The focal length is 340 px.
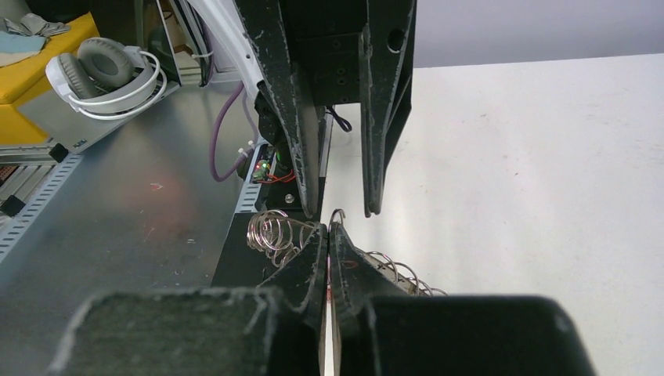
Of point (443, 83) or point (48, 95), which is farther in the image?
point (48, 95)

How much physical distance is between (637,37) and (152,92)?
0.974 m

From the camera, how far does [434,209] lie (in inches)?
17.73

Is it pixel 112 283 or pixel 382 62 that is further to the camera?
pixel 112 283

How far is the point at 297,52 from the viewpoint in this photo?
168 millimetres

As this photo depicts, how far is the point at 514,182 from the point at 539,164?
0.179ft

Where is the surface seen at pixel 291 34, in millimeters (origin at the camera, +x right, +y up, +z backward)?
(-20, 74, -161)

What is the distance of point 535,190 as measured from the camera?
0.451m

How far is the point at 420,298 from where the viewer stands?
3.3 cm

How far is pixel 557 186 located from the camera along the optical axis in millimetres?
450

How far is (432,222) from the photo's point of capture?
1.435 feet

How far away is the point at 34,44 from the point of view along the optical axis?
6.609 ft

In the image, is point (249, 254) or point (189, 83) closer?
point (249, 254)

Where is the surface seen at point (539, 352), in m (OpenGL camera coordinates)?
(0.018, -0.014, -0.030)

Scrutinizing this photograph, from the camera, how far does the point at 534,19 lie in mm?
655

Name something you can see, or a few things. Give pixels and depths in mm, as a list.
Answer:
- brushed-metal bench [141, 211]: 513 mm
- yellow box [31, 70]: 1837 mm

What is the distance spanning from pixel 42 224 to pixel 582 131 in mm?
847

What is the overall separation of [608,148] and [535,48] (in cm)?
31.8
